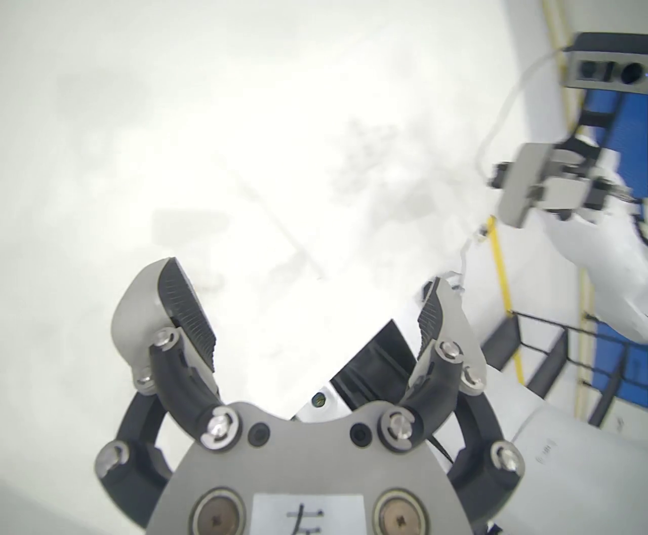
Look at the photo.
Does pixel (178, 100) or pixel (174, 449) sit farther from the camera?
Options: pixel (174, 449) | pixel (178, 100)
pixel (174, 449)
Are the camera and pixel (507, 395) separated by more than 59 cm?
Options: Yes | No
No
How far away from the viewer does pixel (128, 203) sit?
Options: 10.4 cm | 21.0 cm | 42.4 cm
21.0 cm
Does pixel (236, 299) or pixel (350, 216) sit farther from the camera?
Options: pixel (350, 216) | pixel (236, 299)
pixel (350, 216)
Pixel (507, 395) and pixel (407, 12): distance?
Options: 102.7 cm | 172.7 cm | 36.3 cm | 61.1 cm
61.1 cm
